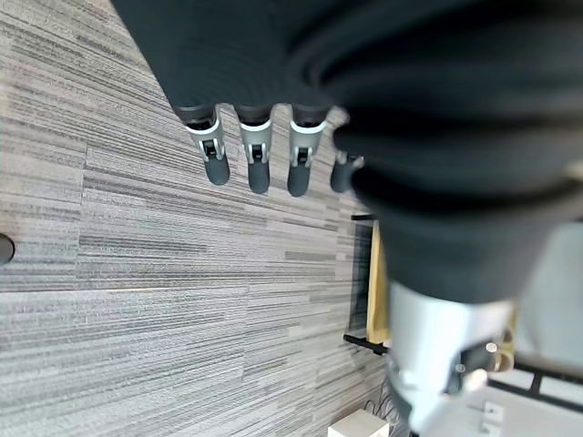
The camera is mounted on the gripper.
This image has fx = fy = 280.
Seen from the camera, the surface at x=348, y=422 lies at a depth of 119.3 cm.
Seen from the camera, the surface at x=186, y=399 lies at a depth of 70.8 cm.
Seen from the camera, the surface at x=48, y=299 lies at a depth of 49.8 cm.
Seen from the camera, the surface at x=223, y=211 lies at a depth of 75.6 cm.
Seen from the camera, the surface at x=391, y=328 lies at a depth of 7.2 cm.
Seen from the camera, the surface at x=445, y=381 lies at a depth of 6.4 cm.
